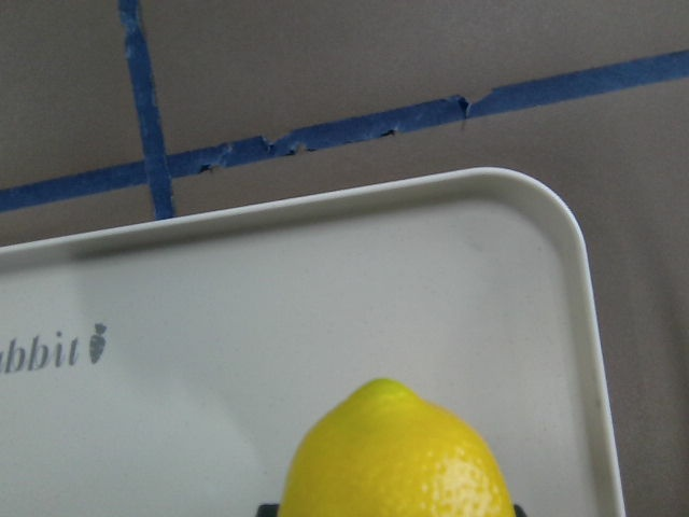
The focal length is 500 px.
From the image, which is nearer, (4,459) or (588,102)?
(588,102)

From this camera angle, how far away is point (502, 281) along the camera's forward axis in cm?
18.8

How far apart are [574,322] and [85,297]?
7.71 inches

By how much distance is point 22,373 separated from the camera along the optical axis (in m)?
0.215

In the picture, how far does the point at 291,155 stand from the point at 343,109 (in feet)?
0.090

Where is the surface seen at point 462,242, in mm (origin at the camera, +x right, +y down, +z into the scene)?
(44, -5, 189)

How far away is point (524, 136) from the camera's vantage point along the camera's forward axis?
18.7 centimetres

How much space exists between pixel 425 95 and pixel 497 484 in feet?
0.449

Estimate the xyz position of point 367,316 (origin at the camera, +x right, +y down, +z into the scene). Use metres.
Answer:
(0.009, 0.023, 0.195)

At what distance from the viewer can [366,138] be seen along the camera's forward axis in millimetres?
195

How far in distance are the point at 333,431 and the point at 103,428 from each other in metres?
0.127

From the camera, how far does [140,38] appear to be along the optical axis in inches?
8.12

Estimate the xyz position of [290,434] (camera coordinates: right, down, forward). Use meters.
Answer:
(-0.022, 0.071, 0.199)

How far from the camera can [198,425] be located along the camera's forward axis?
0.670 feet

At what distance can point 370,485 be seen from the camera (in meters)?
0.116

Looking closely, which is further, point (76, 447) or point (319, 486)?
point (76, 447)

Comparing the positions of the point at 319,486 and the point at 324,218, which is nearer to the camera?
the point at 319,486

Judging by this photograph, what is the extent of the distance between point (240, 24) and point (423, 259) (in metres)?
0.119

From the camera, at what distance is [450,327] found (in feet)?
0.625

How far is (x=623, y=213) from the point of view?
0.183 metres

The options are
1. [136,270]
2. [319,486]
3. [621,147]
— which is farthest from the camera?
[136,270]

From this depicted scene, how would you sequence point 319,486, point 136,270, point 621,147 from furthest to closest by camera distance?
point 136,270 → point 621,147 → point 319,486

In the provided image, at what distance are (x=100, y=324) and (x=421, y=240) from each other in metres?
0.138
